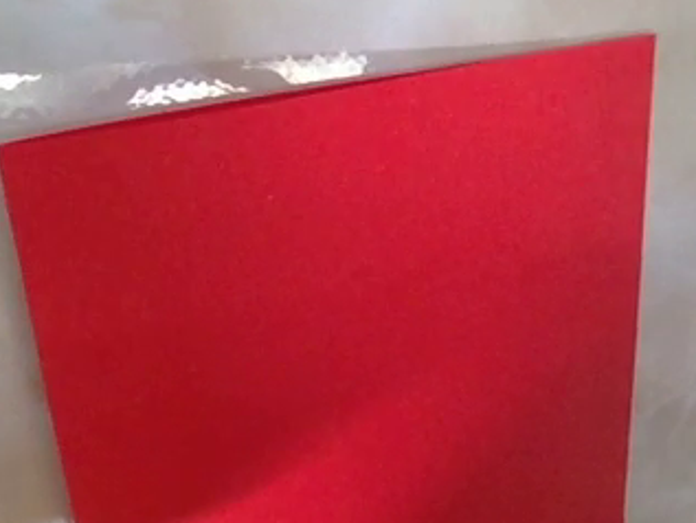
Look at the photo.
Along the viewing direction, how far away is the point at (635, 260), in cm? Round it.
14 cm

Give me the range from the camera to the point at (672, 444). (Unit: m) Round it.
0.16 m

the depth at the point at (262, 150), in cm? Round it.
10 cm

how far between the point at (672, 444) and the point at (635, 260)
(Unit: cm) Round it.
4 cm

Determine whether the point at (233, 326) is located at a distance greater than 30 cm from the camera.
no

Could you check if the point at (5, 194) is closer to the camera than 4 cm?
no

